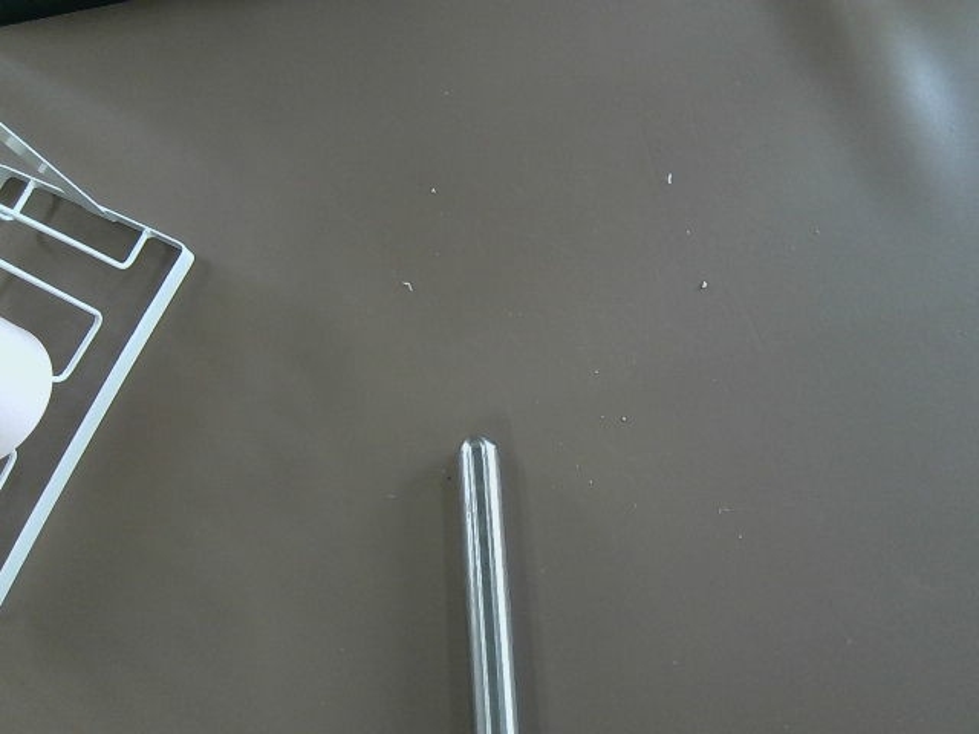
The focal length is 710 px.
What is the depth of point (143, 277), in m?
0.42
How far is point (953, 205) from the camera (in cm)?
44.7
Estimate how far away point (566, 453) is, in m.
0.41
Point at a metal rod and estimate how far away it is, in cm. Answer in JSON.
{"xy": [487, 592], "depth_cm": 37.9}
